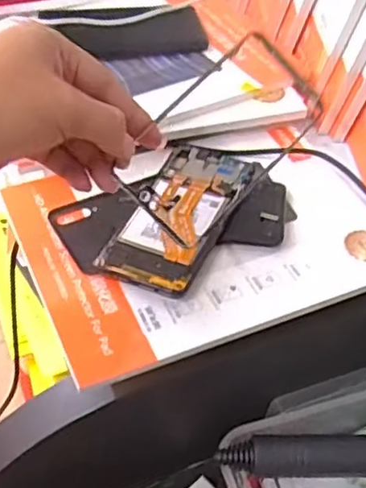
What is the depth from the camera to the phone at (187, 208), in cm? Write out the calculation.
Edges: (217, 152), (132, 282)
True size parallel to the image plane ≈ 12.0 cm
Apparent size = √((217 - 132)² + (282 - 152)²) = 155 px
Focal length ≈ 640 px
Distance = focal length × true size / apparent size = 640 × 12.0 / 155 = 49.5 cm
